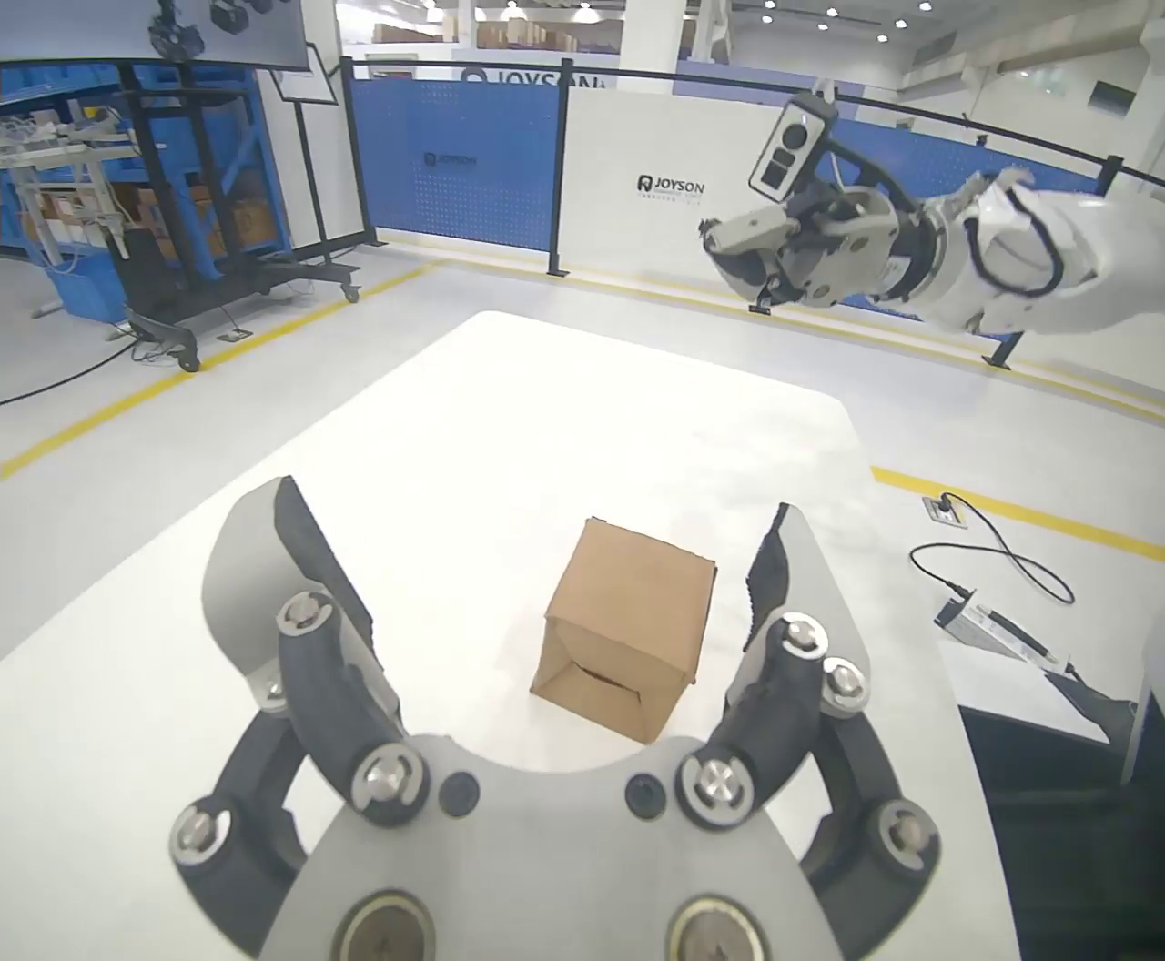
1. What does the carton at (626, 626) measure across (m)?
0.076 meters
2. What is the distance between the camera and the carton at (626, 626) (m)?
0.213 meters
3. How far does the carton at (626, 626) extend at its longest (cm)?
11.3 centimeters
